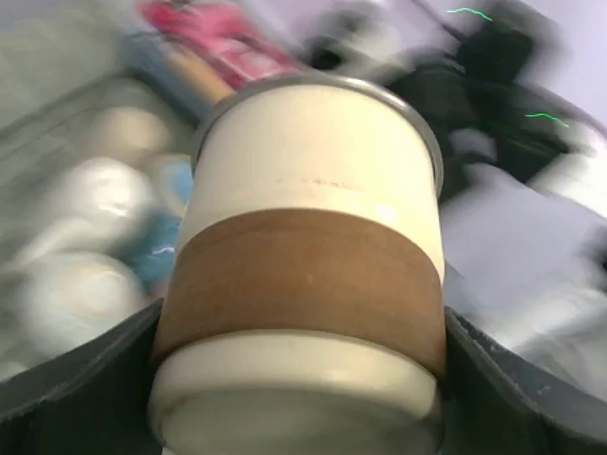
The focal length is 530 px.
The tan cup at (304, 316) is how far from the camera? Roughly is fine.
Somewhere near 0.10 m.
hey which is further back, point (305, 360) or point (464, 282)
I'd go with point (464, 282).
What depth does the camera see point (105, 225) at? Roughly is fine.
Roughly 0.49 m from the viewpoint.
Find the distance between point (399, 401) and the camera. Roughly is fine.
Somewhere near 0.09 m.
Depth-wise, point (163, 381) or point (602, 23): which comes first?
The closer one is point (163, 381).
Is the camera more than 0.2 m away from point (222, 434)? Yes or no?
no
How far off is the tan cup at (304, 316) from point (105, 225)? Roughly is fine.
roughly 0.43 m
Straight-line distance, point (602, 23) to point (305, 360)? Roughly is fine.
About 0.84 m, straight-line.
